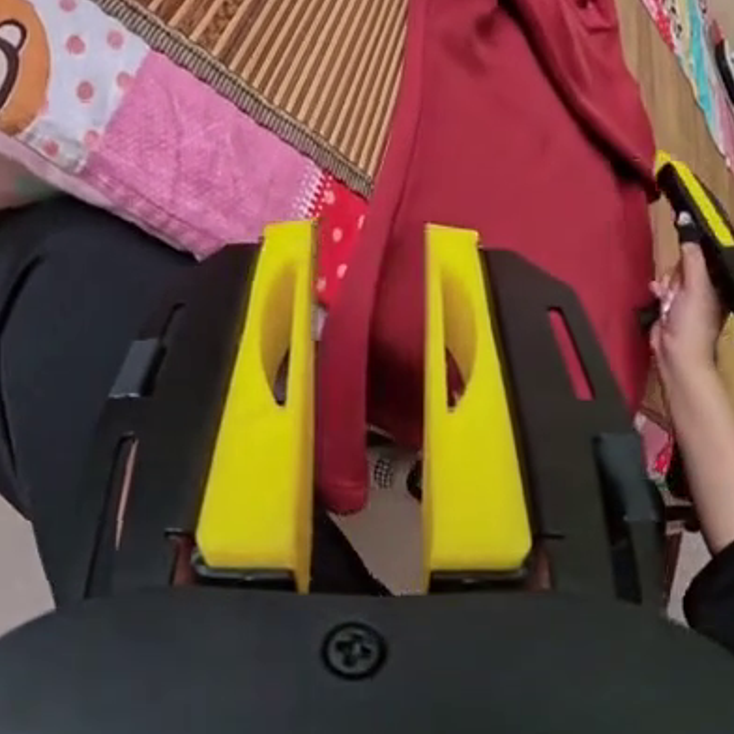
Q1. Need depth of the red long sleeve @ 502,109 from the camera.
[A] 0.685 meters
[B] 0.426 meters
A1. B

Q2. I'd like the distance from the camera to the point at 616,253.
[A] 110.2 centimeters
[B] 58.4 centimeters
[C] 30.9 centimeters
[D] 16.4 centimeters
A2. B

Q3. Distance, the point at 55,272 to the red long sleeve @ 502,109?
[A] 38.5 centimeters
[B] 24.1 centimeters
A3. A

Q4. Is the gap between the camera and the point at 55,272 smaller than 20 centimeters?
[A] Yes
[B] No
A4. B

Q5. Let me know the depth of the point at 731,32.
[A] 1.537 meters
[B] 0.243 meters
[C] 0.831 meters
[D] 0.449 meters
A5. A

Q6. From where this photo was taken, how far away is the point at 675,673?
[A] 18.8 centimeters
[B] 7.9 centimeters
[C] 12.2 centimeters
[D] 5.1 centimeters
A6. D

